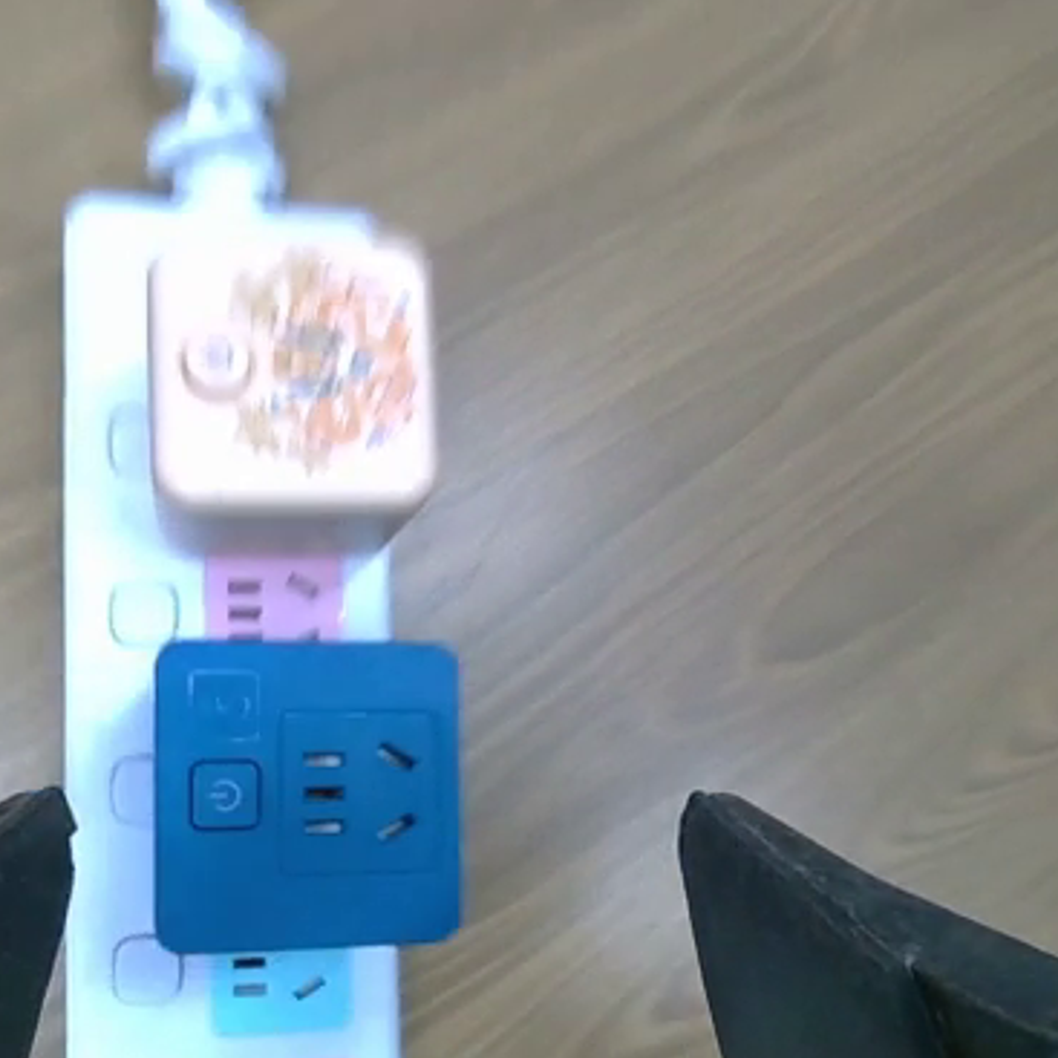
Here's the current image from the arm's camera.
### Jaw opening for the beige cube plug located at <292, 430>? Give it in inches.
2.1 in

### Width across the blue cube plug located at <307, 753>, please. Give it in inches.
2.2 in

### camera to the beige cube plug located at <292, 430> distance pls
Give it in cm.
21.8 cm

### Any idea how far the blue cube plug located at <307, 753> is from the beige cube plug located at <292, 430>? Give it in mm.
62 mm

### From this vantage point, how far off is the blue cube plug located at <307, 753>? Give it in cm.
21.2 cm

